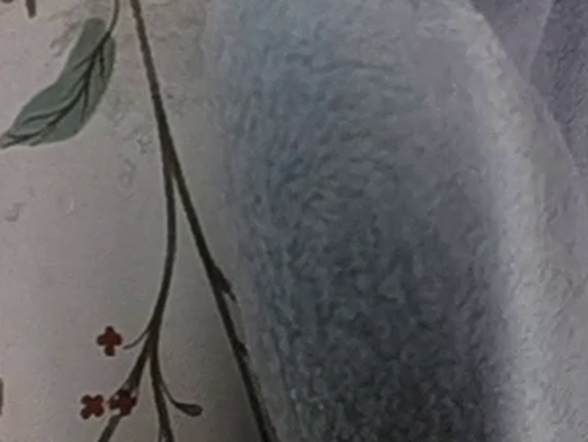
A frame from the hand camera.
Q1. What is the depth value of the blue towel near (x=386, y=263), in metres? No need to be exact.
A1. 0.07

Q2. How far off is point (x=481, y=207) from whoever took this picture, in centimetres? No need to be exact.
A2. 7

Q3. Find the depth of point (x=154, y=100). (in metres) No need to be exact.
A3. 0.10

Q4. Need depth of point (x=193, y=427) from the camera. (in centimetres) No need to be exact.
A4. 10

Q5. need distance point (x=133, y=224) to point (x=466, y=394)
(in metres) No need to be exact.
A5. 0.06

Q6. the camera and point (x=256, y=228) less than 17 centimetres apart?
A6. yes

